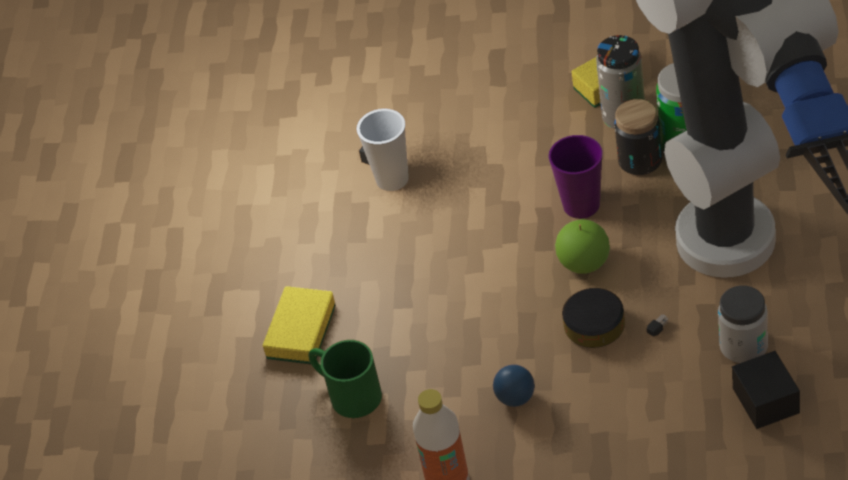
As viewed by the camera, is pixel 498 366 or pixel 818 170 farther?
pixel 498 366

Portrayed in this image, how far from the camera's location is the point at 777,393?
2712 mm

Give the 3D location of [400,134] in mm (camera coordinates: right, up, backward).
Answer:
(-34, 153, -3034)

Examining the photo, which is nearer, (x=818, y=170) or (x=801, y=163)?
(x=818, y=170)

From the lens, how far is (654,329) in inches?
112.49

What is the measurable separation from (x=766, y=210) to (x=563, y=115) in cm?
38.4

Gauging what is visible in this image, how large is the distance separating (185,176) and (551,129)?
1.849 ft

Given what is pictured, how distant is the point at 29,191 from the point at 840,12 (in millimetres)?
1286

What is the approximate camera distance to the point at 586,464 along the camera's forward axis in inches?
107.89

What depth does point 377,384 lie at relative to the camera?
111.48 inches

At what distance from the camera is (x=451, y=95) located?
10.613 feet

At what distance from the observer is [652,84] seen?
3.191m

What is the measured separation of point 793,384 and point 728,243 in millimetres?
267

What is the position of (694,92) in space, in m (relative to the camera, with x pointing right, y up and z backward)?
(0.353, 0.192, -2.723)

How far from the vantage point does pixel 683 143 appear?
109.56 inches

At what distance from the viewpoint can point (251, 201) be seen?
10.308 feet

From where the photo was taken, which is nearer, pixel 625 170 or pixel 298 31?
pixel 625 170
